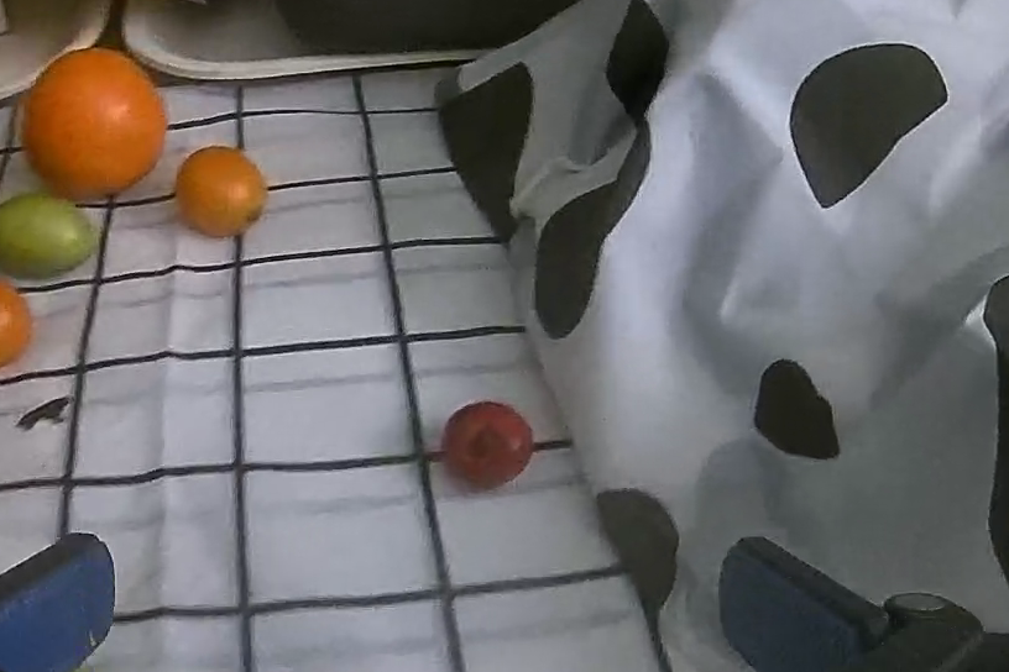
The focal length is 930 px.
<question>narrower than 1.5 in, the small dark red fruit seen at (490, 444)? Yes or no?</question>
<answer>Yes.</answer>
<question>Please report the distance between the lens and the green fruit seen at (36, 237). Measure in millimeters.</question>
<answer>268 mm.</answer>
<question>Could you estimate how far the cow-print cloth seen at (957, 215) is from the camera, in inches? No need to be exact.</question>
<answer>8 in.</answer>
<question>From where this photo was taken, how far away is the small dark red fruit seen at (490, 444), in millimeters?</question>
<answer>223 mm.</answer>
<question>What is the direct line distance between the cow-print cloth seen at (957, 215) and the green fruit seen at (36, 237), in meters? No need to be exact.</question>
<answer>0.26 m.</answer>
